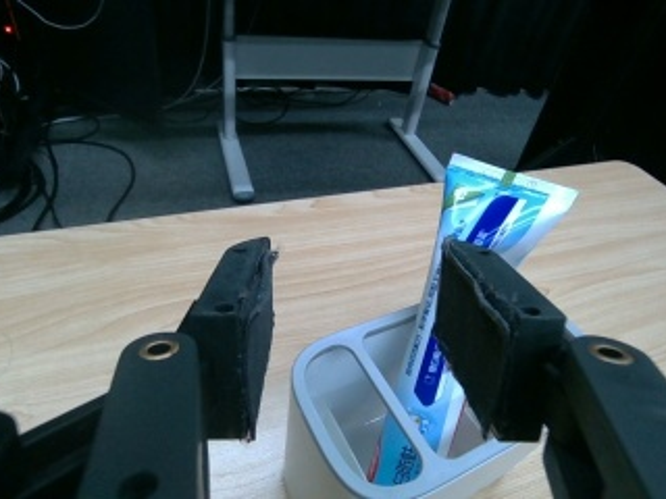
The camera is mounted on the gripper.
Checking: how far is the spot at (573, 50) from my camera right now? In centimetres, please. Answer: Depth: 140.2 cm.
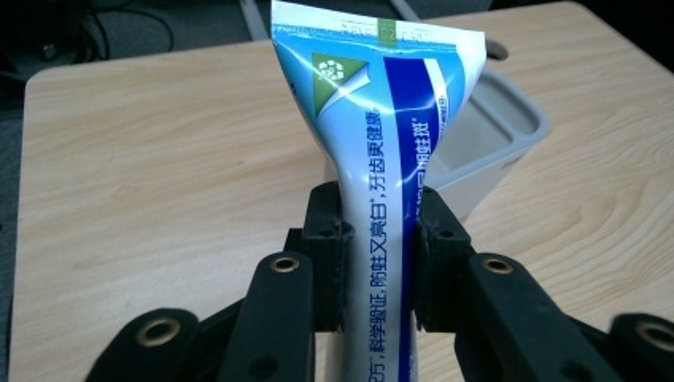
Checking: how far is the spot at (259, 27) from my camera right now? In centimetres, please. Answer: Depth: 141.8 cm.
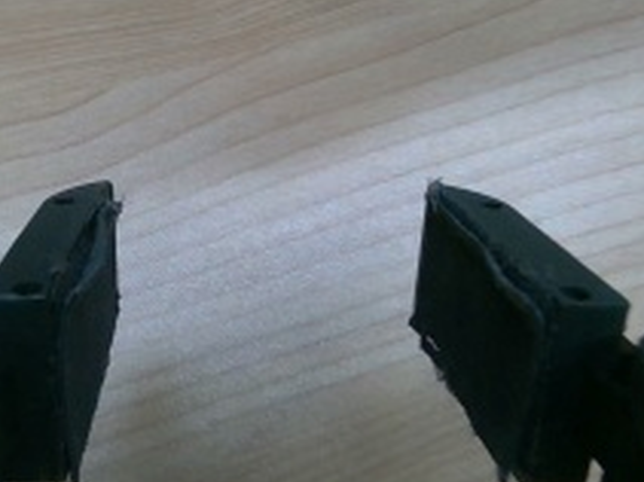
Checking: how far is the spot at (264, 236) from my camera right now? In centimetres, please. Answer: Depth: 13.5 cm.
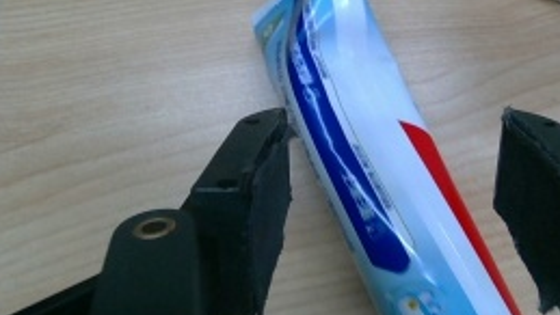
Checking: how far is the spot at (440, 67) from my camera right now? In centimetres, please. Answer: Depth: 18.2 cm.
